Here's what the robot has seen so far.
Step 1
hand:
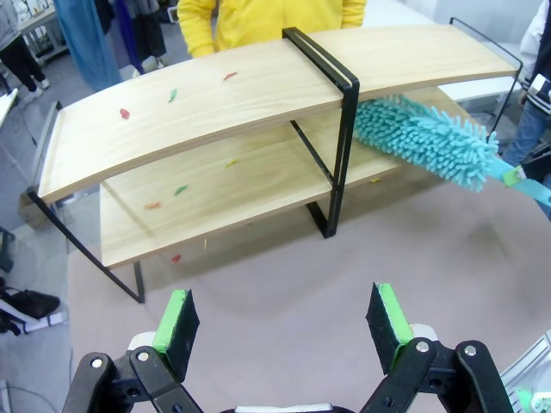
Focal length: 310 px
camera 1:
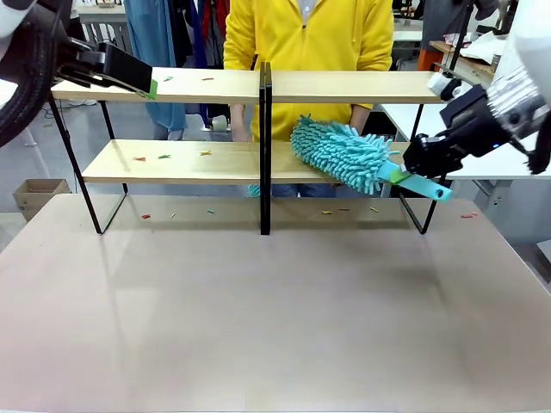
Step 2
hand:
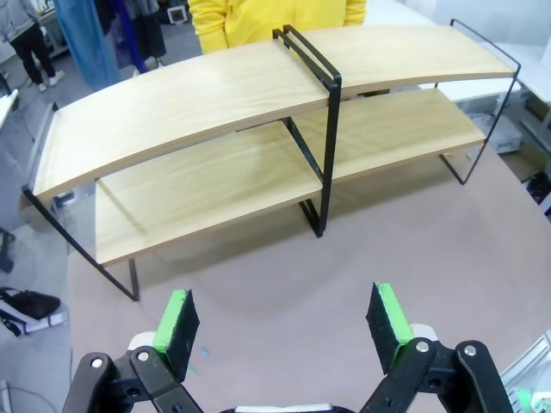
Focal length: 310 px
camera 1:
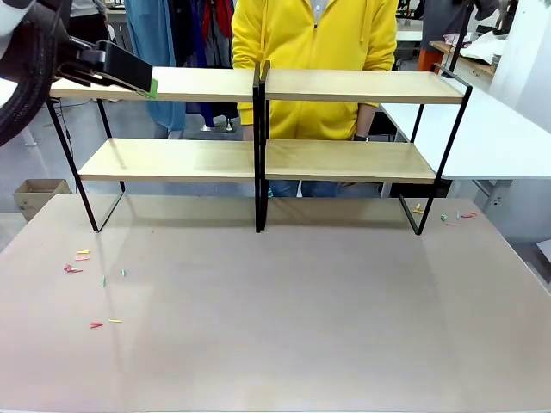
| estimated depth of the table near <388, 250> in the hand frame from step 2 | 61 centimeters |
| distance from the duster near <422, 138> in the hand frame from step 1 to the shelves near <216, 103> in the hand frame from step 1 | 32 centimeters |
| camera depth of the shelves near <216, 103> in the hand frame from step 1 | 36 centimeters |
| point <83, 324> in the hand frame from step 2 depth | 55 centimeters |
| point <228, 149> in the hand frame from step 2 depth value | 58 centimeters |
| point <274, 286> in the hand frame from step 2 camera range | 59 centimeters |
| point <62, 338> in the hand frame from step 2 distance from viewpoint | 138 centimeters |
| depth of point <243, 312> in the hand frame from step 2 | 56 centimeters |
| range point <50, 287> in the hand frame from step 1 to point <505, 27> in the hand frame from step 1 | 358 centimeters |
